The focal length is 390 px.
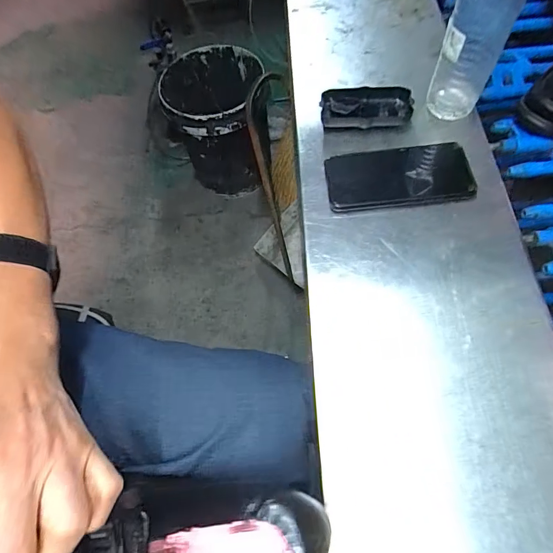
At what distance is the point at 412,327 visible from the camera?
1.247 ft

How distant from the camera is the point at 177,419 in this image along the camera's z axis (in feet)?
1.018

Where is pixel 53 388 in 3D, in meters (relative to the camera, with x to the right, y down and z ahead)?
(-0.138, 0.069, 0.238)

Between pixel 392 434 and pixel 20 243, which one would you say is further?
pixel 392 434

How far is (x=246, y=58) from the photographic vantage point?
1203mm

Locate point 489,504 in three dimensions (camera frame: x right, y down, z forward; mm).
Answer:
(171, 183, 310)

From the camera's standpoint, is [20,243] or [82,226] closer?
[20,243]

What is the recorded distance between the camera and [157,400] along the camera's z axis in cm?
31.6

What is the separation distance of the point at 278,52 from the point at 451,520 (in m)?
1.280

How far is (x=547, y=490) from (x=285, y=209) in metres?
1.078

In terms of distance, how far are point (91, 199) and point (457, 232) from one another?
1.337 m

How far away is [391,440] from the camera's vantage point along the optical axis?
0.341 metres

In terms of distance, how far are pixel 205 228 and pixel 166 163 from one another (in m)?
0.377

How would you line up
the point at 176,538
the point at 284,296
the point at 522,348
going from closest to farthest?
1. the point at 176,538
2. the point at 522,348
3. the point at 284,296

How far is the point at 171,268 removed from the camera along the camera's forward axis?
1301 mm

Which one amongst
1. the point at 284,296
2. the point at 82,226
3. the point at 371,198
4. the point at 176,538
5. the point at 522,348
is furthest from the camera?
the point at 82,226

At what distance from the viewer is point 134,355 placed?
0.341m

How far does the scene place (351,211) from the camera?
1.457 ft

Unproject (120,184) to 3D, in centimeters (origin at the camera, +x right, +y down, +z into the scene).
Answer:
(-58.4, -34.7, 144.9)

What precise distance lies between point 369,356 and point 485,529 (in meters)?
0.158

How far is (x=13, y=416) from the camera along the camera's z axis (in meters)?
0.202

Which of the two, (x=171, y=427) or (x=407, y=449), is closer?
(x=171, y=427)

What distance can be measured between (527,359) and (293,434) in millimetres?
225
